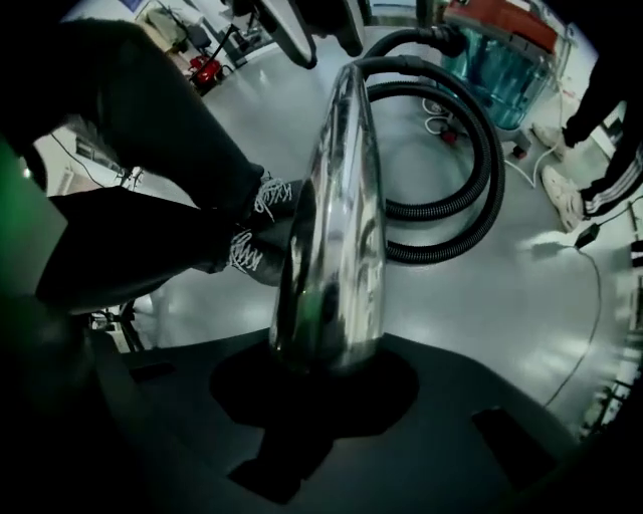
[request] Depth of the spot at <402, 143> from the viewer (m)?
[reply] 0.387 m.
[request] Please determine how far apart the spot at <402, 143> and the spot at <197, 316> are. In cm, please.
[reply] 93.5 cm.
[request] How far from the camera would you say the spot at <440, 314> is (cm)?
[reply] 28.5 cm.
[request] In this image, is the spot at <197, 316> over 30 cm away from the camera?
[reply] Yes.
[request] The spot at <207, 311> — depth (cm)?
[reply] 46.2 cm.
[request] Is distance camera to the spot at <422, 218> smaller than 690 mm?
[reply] Yes.
